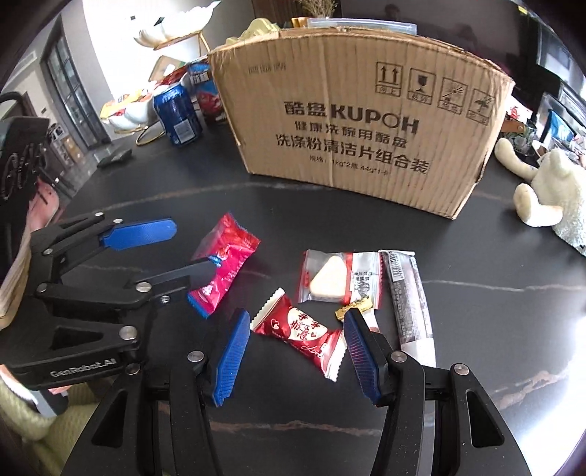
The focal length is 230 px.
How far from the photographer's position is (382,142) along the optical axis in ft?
0.491

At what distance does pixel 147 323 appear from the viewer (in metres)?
0.078

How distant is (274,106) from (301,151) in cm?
5.0

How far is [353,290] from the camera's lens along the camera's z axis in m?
0.155

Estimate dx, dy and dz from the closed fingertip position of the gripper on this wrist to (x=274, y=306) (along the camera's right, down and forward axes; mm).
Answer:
(-16, 0, 20)

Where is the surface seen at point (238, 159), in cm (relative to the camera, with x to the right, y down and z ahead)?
(-7.6, -12.4, 27.5)

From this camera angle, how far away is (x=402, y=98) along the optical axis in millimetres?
111

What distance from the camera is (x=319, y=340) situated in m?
0.129

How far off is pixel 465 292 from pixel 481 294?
1.8 centimetres

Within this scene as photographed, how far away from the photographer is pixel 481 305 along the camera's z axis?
0.450 ft

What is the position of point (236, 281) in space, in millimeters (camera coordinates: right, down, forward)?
(-49, 24, 180)

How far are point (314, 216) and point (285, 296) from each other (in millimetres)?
83

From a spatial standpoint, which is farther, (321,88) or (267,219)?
(267,219)

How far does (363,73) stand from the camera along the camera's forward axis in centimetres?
10.7

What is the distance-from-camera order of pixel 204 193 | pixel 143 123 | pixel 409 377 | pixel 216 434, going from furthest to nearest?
pixel 143 123 > pixel 204 193 > pixel 216 434 > pixel 409 377

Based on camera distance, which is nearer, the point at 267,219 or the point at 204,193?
the point at 267,219

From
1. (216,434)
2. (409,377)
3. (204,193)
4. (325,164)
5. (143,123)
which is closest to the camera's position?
(409,377)

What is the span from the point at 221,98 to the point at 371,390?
23.2 cm

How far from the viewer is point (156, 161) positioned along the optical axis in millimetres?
324

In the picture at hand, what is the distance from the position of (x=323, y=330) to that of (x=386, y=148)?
14.1cm

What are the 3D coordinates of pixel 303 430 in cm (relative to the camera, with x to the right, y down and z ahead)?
(0.4, 11.7, 11.4)

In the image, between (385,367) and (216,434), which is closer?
(385,367)

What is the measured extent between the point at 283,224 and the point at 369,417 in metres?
0.172

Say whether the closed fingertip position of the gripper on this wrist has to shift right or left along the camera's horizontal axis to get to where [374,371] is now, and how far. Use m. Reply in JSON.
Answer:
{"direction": "right", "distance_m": 0.026}

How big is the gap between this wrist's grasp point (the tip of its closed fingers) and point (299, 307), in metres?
0.033

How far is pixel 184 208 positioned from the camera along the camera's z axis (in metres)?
0.239

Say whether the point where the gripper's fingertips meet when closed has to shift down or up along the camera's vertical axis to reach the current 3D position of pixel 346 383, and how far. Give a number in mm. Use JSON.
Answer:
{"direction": "down", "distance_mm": 50}
